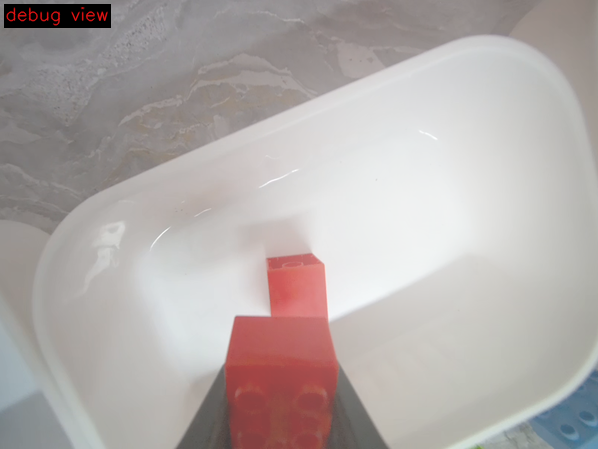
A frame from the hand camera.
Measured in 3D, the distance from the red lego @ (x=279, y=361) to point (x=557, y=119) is 14.0 centimeters.
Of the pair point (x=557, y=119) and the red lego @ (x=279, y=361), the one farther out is point (x=557, y=119).
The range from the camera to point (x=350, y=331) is 17.6 centimeters.
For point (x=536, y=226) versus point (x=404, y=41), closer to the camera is point (x=536, y=226).
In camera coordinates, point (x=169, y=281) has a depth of 15.0 centimeters.
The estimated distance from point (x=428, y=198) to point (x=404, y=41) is 9.6 centimeters.
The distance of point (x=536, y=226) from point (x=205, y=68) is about 19.7 centimeters.
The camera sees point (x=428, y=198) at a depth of 17.5 centimeters.
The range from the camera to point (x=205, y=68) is 15.0 centimeters.
